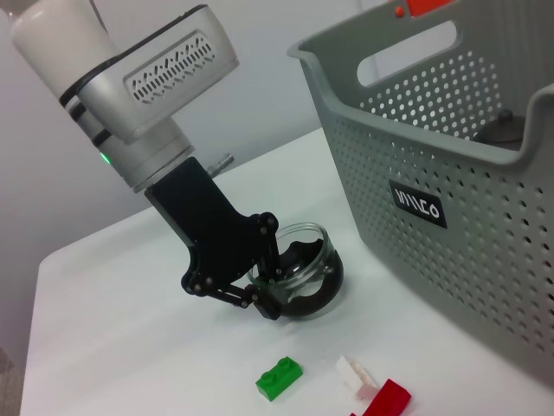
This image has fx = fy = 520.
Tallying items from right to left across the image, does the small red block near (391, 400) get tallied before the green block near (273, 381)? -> yes
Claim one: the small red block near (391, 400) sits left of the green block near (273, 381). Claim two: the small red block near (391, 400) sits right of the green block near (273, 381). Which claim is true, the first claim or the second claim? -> the second claim
